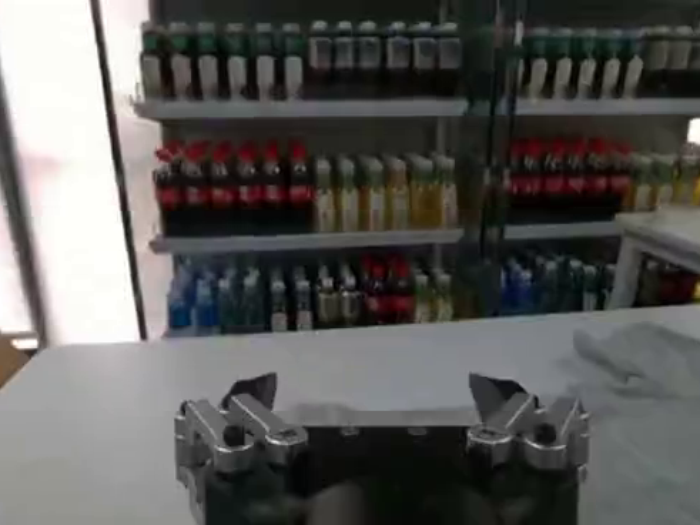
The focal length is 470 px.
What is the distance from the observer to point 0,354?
1741 mm

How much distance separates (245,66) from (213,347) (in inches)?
36.15

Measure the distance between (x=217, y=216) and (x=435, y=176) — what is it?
2.079ft

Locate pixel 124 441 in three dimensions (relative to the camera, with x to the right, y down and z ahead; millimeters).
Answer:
(-195, 155, 401)

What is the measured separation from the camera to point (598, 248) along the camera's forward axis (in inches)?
64.18

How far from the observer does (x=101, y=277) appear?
192.0 centimetres

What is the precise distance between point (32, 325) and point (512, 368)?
204.2 centimetres

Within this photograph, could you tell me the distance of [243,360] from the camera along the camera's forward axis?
535mm

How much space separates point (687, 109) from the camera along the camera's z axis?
4.693 feet

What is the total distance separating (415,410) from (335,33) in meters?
1.103

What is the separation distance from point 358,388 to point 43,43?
1.841 meters

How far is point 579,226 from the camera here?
56.86 inches

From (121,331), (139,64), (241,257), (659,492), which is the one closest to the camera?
(659,492)

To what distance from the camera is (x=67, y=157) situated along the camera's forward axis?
177.3 centimetres

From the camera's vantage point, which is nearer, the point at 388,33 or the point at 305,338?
the point at 305,338

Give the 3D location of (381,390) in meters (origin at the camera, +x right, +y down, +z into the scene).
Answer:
(0.032, 0.130, 0.477)

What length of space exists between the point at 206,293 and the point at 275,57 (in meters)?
0.671

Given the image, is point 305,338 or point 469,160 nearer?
point 305,338

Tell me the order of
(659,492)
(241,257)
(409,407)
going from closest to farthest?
(659,492)
(409,407)
(241,257)

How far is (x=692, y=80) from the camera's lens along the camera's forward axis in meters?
1.413

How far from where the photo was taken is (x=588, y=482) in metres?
0.359

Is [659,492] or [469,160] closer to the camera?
[659,492]

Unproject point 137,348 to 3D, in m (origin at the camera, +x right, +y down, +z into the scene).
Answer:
(-0.254, 0.103, 0.558)
